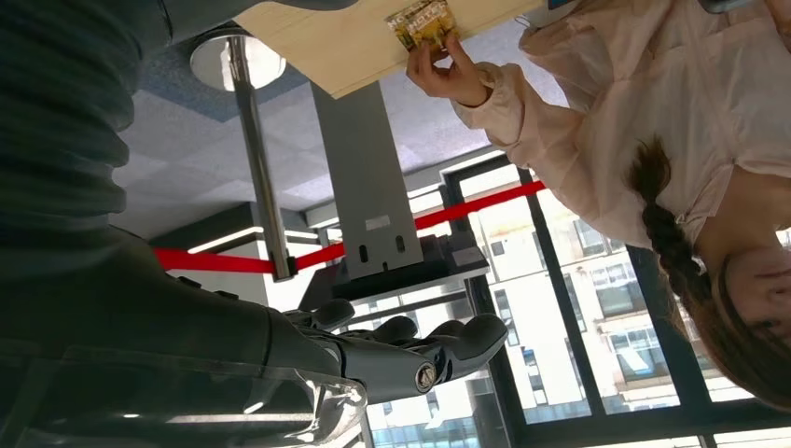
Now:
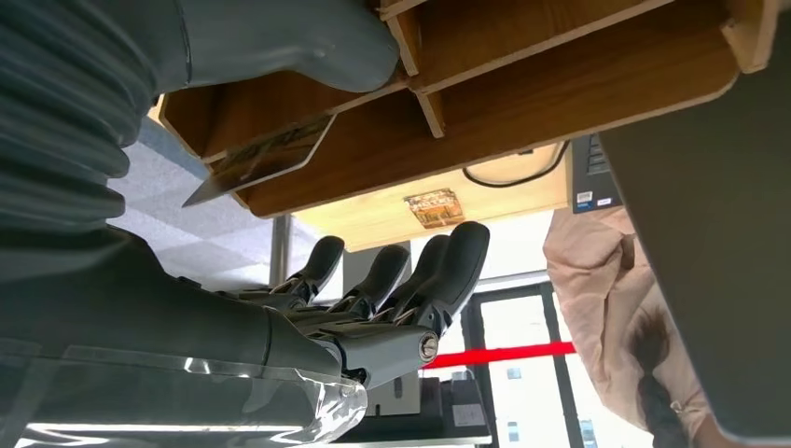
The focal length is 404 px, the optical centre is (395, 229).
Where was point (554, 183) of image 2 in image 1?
out of view
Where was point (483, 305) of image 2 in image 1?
[462, 182]
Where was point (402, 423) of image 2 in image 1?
[410, 271]
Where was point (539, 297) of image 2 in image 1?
[514, 164]
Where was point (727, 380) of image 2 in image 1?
out of view
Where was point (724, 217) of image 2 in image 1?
out of view
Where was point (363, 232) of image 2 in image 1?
[347, 70]
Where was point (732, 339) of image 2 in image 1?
out of view
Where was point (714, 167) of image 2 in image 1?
out of view
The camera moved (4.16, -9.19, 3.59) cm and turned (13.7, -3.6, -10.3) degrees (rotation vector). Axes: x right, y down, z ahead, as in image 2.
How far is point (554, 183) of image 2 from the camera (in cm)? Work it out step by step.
Match in image 1: out of view, so can't triangulate
Depth by eye ≈ 45.9 cm
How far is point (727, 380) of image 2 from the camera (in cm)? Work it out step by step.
Match in image 1: out of view, so can't triangulate
Depth by eye ≈ 13.9 cm
